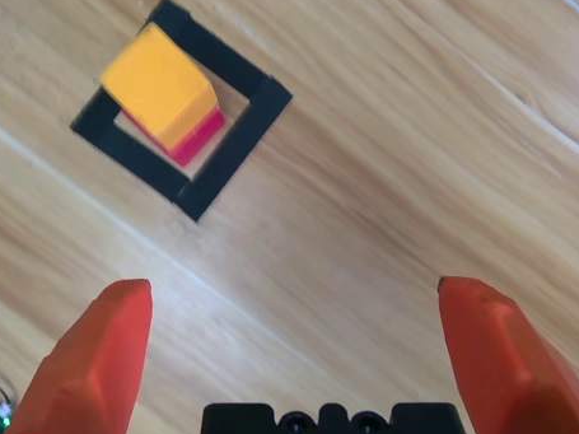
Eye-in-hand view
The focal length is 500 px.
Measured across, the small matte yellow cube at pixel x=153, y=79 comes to 5.1 centimetres.
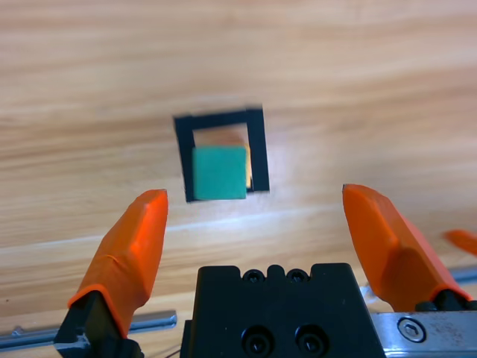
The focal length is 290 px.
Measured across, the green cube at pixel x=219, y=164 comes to 5.1 centimetres.
